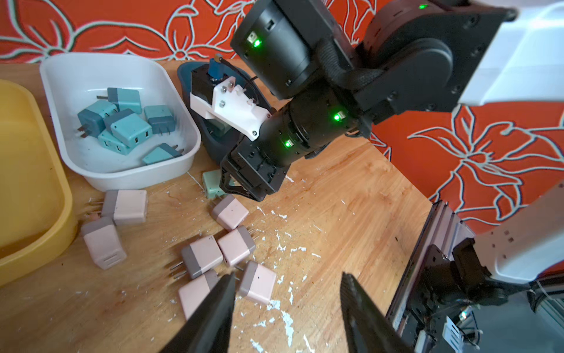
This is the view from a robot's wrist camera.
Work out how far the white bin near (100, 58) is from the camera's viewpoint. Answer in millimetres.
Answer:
342
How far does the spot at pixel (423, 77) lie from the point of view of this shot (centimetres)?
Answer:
12.8
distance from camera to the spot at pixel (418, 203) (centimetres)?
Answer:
56.9
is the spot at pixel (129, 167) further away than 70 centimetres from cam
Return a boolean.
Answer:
False
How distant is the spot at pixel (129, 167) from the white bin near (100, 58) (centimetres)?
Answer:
19.4
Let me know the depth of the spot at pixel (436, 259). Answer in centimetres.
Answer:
46.2
